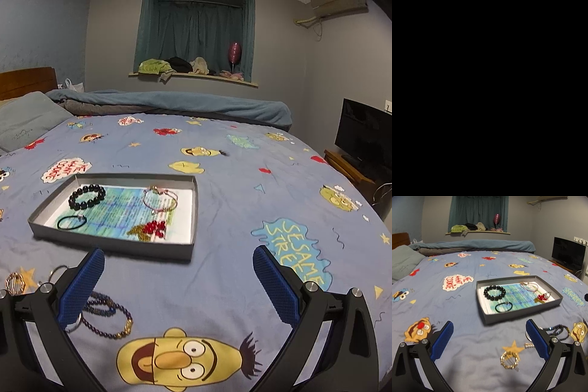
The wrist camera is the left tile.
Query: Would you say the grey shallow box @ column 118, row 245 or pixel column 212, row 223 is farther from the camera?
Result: Pixel column 212, row 223.
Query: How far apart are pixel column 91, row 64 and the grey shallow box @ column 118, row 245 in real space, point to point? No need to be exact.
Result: 2669 mm.
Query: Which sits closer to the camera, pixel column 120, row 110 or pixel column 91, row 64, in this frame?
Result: Pixel column 120, row 110.
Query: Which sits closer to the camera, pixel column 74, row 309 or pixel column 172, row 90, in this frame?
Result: Pixel column 74, row 309.
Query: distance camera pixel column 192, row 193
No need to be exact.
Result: 388 mm.
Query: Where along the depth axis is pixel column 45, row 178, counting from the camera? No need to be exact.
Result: 402 mm.
